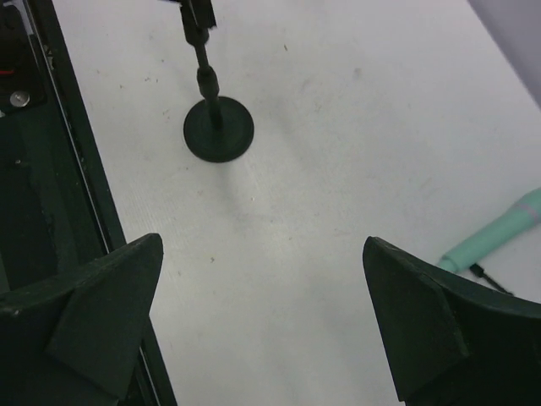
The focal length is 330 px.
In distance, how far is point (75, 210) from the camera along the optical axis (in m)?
0.49

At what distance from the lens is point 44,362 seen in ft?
0.23

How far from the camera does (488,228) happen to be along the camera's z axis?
18.69 inches

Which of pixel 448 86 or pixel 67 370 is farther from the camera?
pixel 448 86

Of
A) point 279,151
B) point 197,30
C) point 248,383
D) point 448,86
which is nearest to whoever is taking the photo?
point 197,30

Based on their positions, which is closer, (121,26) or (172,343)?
(172,343)

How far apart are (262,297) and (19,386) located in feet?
1.35

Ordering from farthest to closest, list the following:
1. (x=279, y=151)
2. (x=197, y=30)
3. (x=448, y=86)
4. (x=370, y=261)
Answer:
(x=448, y=86) → (x=279, y=151) → (x=197, y=30) → (x=370, y=261)

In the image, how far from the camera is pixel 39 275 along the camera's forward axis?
46.3 cm

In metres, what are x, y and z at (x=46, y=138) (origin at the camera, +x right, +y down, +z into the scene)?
(-0.348, -0.099, 0.515)

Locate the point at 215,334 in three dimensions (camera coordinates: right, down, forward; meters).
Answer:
(-0.073, 0.181, 0.452)

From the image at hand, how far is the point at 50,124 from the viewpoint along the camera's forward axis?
1.709ft

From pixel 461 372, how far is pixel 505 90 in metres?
0.64

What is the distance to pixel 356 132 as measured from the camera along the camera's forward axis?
0.53 meters

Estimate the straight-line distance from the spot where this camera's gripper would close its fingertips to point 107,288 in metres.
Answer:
0.07

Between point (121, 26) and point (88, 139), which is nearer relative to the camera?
point (88, 139)

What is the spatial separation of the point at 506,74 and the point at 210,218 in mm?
556

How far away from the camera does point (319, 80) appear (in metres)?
0.55

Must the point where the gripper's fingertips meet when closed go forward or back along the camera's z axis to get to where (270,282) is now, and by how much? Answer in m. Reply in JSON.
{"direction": "forward", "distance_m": 0.322}

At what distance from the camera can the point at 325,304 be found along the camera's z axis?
46.5 centimetres

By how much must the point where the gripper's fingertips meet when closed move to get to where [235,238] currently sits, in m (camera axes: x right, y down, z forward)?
(-0.046, 0.035, 0.336)

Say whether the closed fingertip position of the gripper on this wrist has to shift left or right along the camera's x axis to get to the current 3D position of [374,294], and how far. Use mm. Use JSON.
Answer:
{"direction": "right", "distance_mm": 45}

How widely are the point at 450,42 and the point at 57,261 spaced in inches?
28.65

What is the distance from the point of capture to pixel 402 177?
516 millimetres

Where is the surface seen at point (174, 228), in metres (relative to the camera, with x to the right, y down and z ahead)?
(-0.138, 0.039, 0.487)

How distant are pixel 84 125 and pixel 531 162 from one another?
2.352 ft

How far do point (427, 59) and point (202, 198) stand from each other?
1.475 feet
